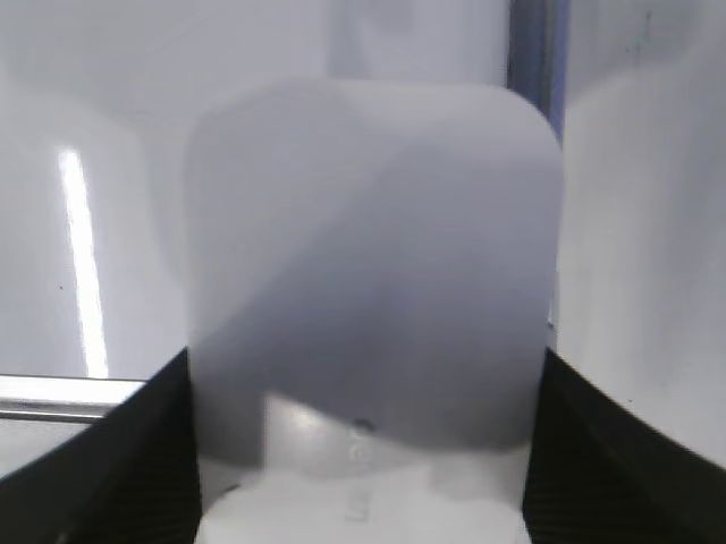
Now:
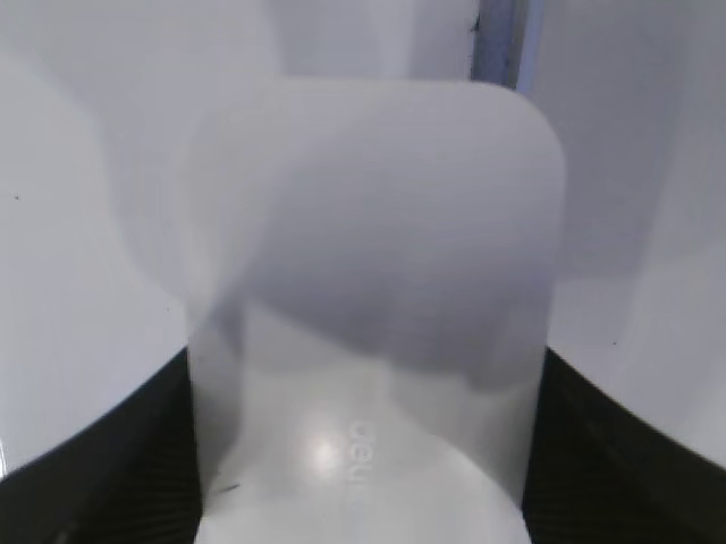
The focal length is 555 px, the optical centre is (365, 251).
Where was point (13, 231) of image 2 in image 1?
out of view
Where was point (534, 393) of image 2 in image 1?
moved
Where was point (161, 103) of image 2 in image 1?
out of view
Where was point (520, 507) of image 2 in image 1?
moved
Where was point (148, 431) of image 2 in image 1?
on the gripper
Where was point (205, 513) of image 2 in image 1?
moved
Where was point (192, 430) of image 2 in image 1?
on the gripper
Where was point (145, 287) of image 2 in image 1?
out of view
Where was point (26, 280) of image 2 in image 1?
out of view
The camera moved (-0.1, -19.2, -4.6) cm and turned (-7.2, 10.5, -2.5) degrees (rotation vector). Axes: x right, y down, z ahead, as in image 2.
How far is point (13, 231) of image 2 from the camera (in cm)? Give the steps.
Same point in image 1: out of view, so can't triangulate
Depth by eye: about 18.7 cm
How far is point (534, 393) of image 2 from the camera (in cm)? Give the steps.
Same point in image 1: it moved, so can't triangulate
Depth by eye: about 9.9 cm
